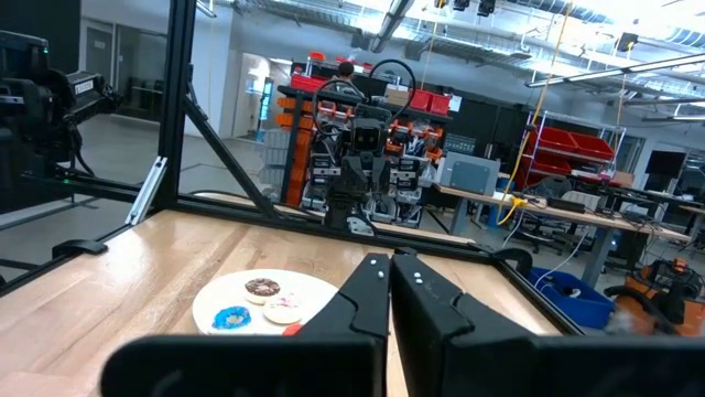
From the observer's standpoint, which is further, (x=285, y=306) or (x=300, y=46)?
(x=300, y=46)

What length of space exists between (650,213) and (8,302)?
441.8 cm

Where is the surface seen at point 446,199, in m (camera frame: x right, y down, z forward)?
(0.663, -0.007, 2.559)

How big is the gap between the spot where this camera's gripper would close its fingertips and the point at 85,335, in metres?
0.387

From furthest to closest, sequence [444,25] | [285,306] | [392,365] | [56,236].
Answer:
1. [444,25]
2. [56,236]
3. [285,306]
4. [392,365]

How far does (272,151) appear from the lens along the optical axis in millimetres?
2673

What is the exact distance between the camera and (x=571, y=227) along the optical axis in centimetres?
362.4

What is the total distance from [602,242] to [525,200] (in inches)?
33.41

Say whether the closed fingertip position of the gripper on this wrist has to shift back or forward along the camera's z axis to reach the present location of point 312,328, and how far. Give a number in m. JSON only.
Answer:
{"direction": "back", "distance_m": 0.049}

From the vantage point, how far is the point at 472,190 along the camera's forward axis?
229.0 cm

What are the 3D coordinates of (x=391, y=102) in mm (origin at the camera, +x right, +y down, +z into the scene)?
(238, -626, 2279)

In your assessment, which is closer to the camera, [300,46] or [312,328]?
[312,328]

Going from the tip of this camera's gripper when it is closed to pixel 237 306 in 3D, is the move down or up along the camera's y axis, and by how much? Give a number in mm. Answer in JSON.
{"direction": "down", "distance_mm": 107}

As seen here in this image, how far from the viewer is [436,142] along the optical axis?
2.320 m

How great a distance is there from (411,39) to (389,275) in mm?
5024

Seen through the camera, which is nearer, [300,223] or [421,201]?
[300,223]

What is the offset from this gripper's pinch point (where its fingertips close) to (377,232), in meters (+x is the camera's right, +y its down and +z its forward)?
(0.041, 0.054, 0.694)

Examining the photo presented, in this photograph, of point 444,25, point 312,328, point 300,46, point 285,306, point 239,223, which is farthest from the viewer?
point 300,46

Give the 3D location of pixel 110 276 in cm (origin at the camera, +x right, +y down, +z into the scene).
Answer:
(-32.0, 10.0, 46.4)

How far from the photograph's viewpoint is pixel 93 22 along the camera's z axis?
171.51 inches

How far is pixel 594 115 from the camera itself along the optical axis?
190.99 inches

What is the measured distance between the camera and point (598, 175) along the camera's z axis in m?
3.522

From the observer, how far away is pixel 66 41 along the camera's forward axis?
2.312m

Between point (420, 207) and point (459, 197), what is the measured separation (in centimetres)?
34.4

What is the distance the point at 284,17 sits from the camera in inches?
188.97

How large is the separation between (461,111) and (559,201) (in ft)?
5.912

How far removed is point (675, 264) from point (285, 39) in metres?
4.726
